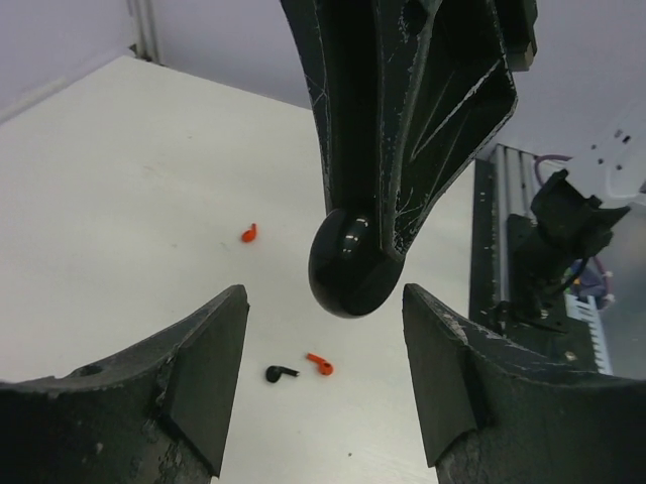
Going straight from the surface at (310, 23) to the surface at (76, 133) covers 22.9 inches.
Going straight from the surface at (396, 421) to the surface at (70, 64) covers 29.3 inches.
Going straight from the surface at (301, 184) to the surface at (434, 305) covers 19.0 inches.
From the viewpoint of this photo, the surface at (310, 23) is 5.4 inches away.
